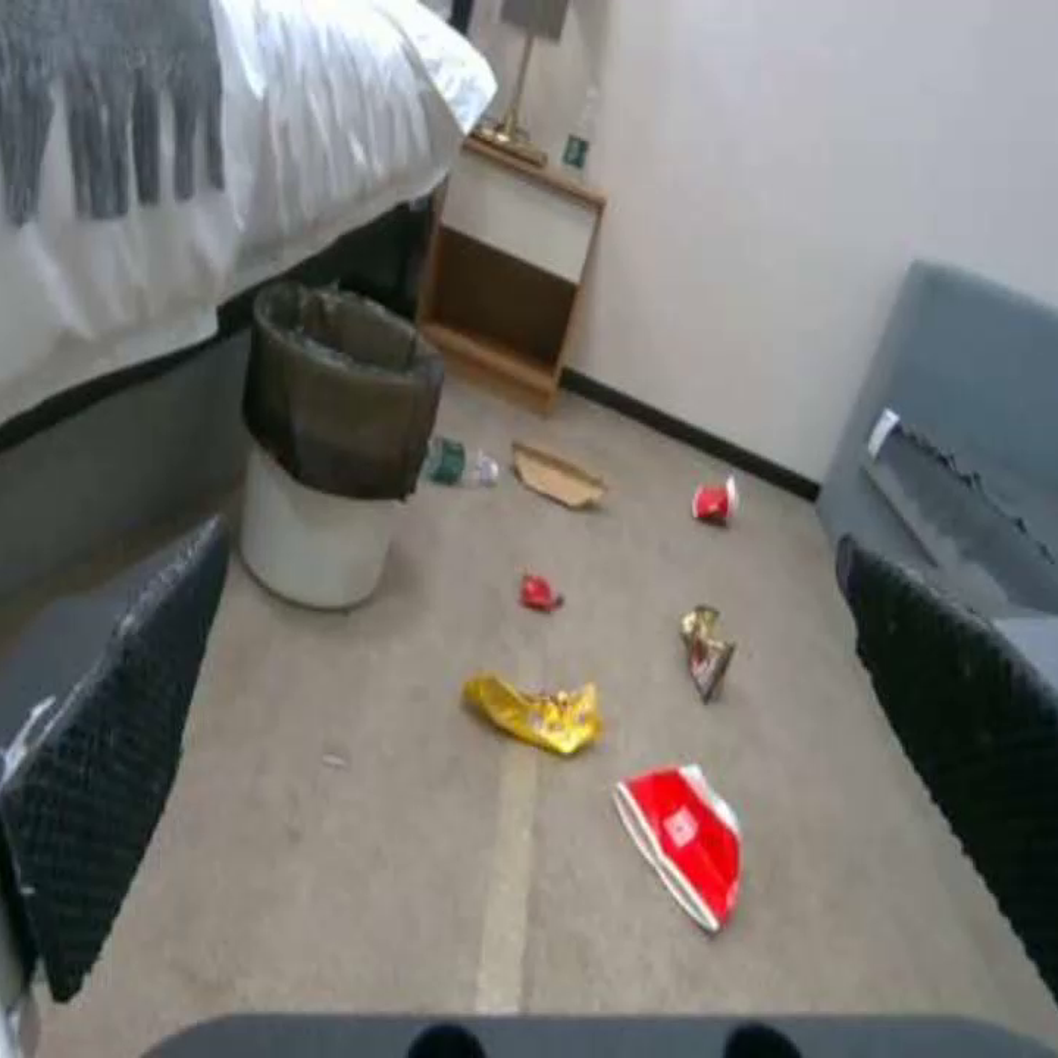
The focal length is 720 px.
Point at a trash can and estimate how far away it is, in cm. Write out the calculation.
Location: (343, 387)
Endpoints: (253, 439), (422, 458)
Span in pixels = sqrt((422 - 253)**2 + (458 - 439)**2) = 170 px
Physical span ~ 20.6 cm
Depth = focal length * physical span / span in pixels = 720 * 20.6 / 170 = 87.2 cm
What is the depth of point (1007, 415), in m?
1.710
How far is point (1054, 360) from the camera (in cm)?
167.3
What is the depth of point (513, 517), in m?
1.323
